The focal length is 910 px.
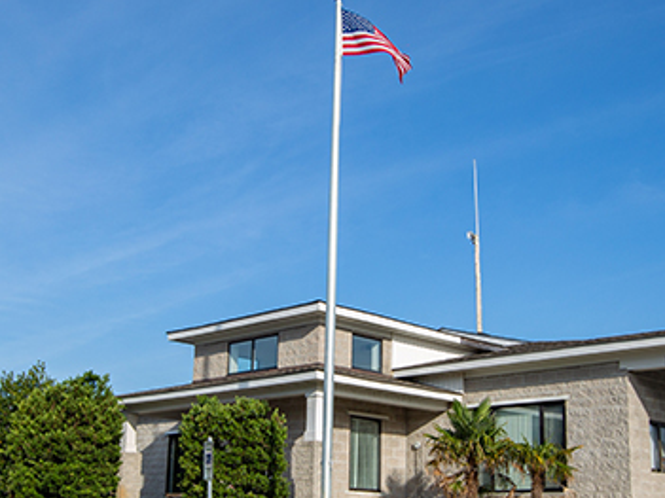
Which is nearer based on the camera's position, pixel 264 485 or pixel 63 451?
pixel 264 485

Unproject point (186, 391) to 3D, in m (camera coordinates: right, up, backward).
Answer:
(-3.38, -3.36, -21.63)

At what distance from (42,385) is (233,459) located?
31.5ft

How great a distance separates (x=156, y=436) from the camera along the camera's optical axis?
24.1 m

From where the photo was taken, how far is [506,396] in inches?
772

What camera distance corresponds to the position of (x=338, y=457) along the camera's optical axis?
64.0ft

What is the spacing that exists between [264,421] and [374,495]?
3.71m

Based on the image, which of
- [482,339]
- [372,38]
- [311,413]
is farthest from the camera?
[482,339]

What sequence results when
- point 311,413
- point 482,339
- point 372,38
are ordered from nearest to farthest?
point 372,38, point 311,413, point 482,339

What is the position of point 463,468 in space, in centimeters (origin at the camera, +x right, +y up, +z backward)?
(270, -457, -1838)

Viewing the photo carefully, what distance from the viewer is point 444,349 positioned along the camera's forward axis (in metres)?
24.2

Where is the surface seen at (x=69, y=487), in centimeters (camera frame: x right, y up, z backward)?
(-591, -544, -2108)

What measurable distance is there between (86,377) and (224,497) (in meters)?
6.96

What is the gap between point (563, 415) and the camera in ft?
60.6

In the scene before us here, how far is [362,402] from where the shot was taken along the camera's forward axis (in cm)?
2027

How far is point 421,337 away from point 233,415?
22.4 feet

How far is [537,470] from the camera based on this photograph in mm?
16979

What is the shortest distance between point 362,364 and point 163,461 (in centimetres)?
595

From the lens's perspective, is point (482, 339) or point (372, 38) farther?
point (482, 339)

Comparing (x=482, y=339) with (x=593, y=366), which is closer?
(x=593, y=366)

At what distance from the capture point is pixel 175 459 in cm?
2354

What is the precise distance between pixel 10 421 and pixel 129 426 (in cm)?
283

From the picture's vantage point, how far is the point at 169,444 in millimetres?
23835
